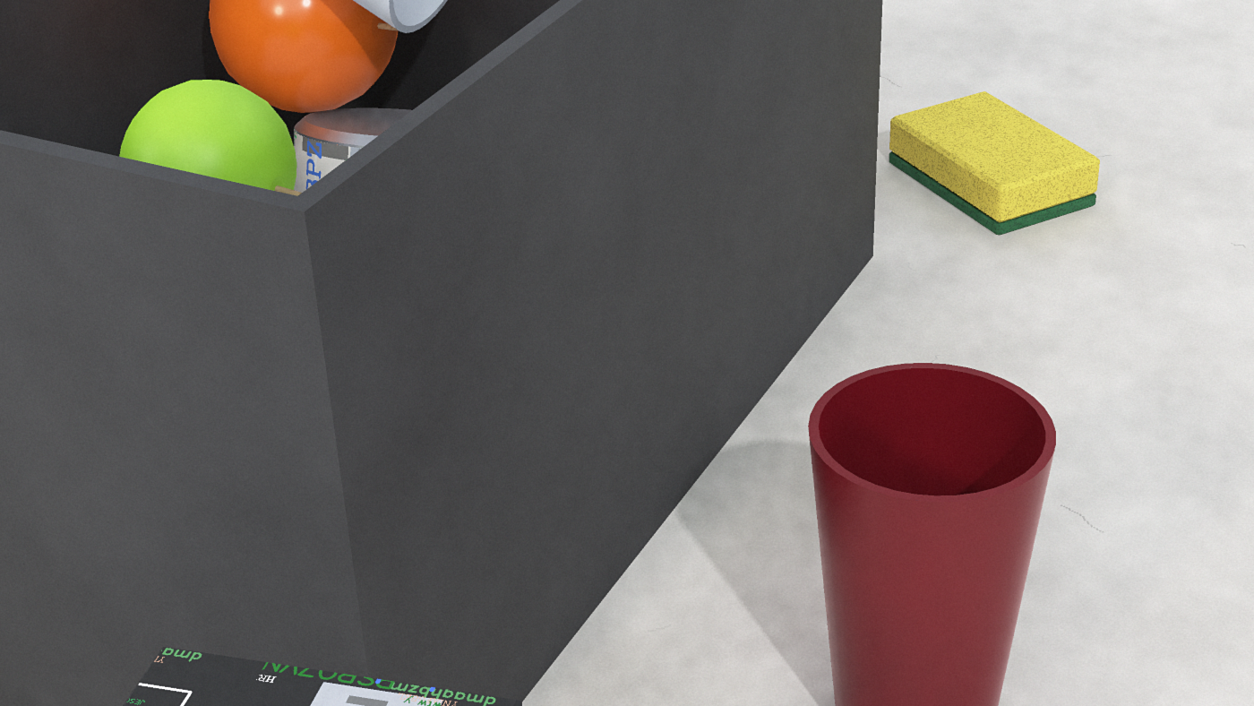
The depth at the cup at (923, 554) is 21.7 inches.
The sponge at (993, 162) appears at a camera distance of 35.5 inches.
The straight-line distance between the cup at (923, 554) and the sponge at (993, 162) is 15.3 inches.
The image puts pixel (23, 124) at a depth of 31.4 inches.
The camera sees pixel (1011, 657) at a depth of 25.7 inches.
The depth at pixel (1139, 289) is 33.5 inches.
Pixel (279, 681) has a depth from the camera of 14.2 inches.
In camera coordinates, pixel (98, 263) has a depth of 20.1 inches.
